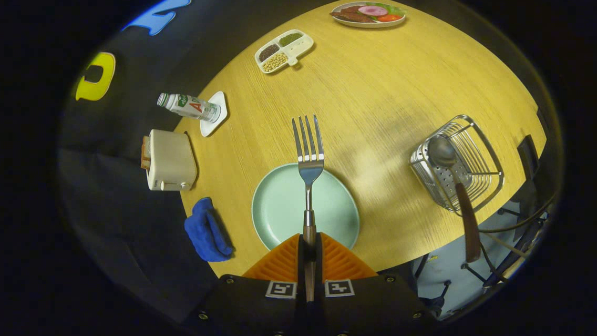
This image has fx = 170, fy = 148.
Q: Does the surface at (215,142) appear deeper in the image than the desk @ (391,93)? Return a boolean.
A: true
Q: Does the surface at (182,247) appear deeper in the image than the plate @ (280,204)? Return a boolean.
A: true
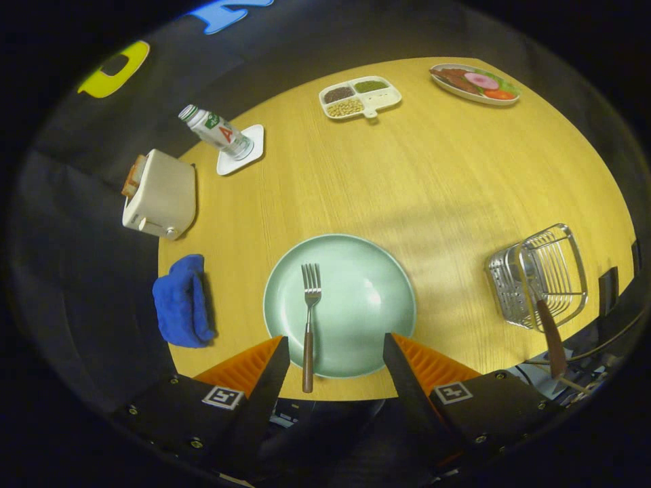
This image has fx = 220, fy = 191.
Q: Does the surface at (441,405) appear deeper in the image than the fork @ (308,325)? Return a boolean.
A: false
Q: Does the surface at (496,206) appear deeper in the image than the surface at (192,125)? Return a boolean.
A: false
